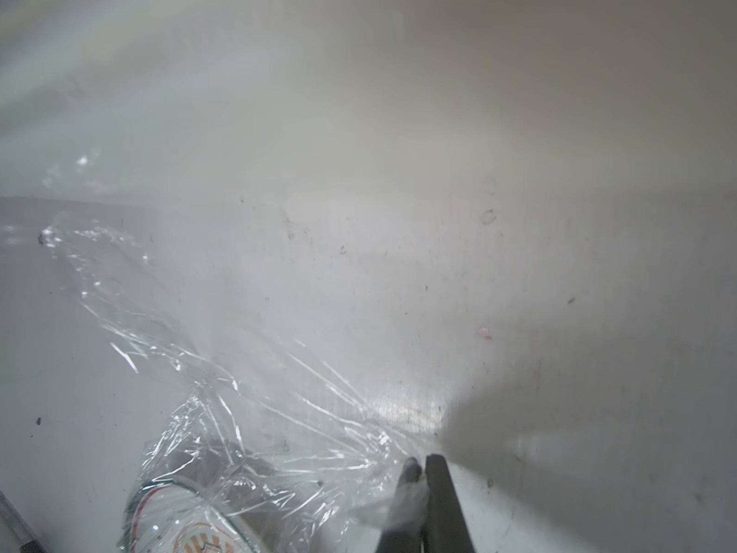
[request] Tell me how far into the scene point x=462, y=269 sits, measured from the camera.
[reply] Approx. 3.5 inches
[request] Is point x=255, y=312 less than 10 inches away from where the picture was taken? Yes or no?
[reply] Yes
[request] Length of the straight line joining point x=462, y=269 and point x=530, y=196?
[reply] Approx. 1.0 inches
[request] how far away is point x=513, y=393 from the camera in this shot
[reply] Approx. 3.5 inches
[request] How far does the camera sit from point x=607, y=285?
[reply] Approx. 2.9 inches
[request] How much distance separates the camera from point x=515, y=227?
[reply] Approx. 3.2 inches
